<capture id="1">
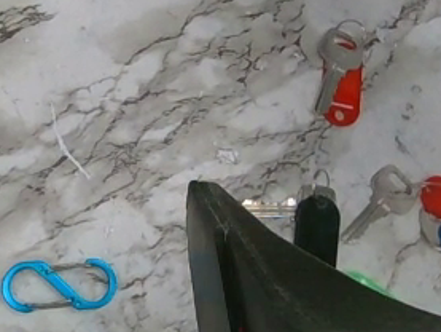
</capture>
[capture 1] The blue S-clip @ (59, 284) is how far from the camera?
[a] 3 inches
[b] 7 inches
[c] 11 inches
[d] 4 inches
[c]
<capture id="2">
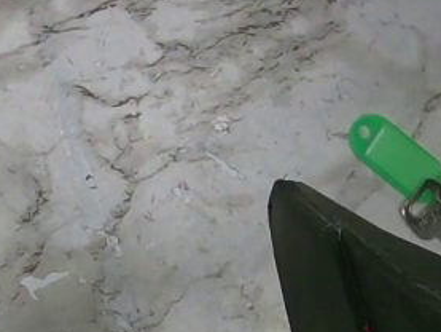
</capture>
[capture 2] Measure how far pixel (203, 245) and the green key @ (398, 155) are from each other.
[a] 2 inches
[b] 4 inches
[b]
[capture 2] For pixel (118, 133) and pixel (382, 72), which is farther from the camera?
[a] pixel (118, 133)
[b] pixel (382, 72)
[b]
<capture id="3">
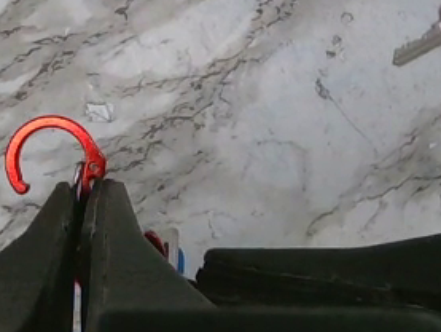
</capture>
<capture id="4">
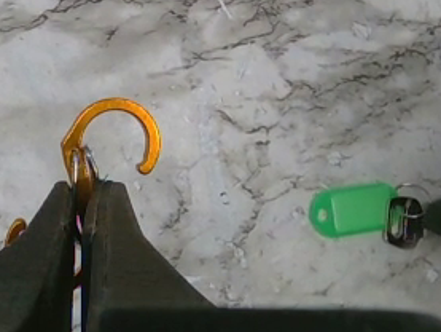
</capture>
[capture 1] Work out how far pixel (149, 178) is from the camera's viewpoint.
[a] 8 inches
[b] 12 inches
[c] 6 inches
[b]
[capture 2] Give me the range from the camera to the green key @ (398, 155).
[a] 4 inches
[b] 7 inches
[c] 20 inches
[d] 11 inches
[d]
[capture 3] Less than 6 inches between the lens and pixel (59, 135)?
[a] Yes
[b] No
[b]
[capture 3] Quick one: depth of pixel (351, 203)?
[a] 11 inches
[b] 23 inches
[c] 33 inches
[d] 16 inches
[a]
